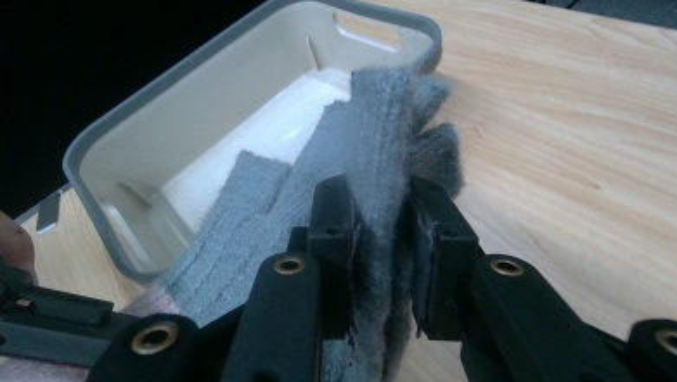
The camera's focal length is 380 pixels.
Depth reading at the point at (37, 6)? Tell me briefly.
Around 783 mm.

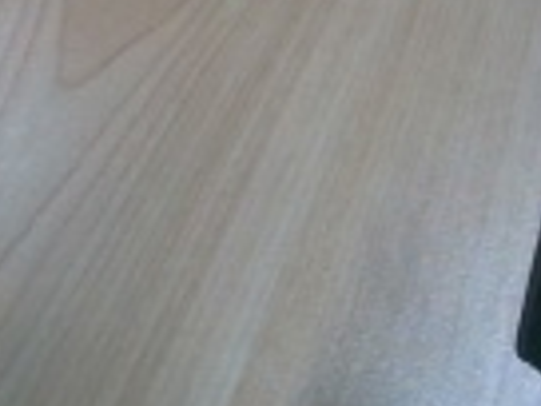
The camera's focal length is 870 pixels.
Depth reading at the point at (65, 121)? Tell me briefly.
Around 148 mm.

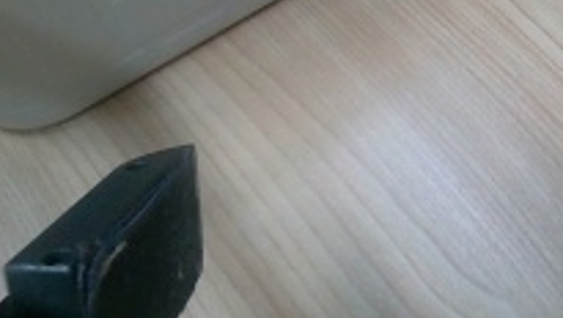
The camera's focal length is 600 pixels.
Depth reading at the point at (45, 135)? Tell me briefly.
Around 221 mm.

